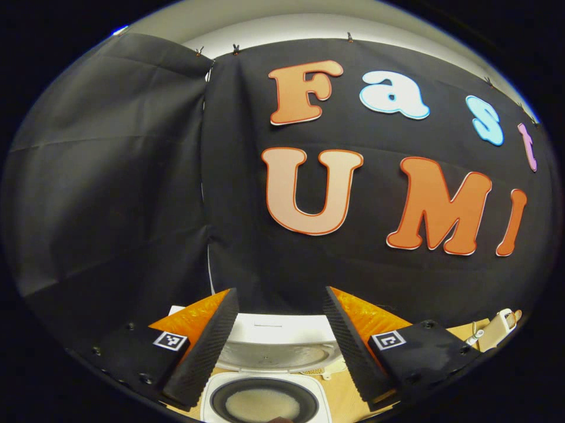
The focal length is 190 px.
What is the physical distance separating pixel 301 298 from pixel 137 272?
0.621m

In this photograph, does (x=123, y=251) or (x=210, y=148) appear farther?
(x=210, y=148)

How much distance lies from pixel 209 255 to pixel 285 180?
520 mm

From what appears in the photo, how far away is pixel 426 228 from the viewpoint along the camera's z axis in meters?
0.441

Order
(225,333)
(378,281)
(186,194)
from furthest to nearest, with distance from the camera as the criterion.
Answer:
(186,194)
(378,281)
(225,333)

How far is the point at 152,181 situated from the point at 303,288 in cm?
70.1

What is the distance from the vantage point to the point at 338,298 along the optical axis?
0.120 meters

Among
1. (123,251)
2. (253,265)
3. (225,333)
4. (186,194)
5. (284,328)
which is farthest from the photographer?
(253,265)

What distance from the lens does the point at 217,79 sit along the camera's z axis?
2.076 feet

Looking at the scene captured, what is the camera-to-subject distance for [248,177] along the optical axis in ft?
2.235

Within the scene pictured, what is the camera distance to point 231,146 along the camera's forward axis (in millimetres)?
673

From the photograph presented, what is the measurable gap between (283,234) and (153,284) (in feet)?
1.723

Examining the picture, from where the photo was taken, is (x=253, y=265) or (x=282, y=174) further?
(x=253, y=265)

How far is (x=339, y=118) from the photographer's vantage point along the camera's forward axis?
503 mm

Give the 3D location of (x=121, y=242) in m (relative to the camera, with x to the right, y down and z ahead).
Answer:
(-0.483, 0.104, 0.404)

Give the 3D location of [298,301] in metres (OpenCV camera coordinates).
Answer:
(0.065, 0.422, 0.691)

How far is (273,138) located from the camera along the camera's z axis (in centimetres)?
60.8

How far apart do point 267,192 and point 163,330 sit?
0.601 metres

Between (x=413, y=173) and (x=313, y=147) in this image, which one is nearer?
(x=413, y=173)

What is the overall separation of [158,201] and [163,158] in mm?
172

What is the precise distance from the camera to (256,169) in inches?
26.32

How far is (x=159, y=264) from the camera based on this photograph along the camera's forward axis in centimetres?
53.7

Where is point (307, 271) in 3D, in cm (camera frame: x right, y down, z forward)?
(9.1, 24.4, 64.3)
